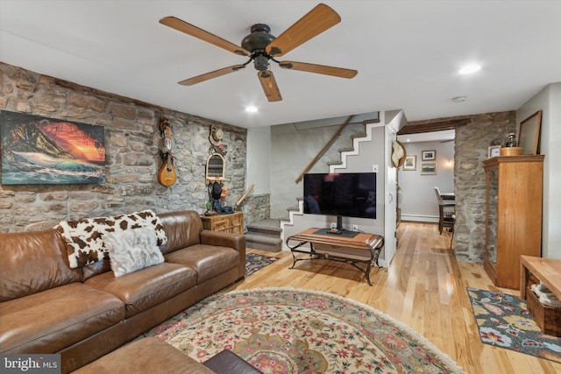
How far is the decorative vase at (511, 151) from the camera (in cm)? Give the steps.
Edges: (500, 151), (521, 151)
True span ≈ 27.1 cm
Apparent span = 521 − 500 = 21 px
Focal length ≈ 250 px
Depth = focal length × true span / apparent span = 250 × 27.1 / 21 = 322.6 cm
